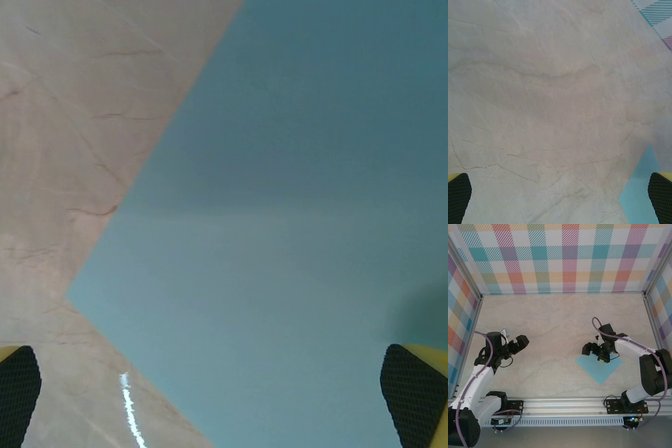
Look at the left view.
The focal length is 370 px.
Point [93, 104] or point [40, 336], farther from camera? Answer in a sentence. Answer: The more distant is point [40, 336].
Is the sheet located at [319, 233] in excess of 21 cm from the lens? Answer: no
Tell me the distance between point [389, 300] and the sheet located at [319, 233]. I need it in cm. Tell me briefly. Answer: Around 2.5 cm, point to point.
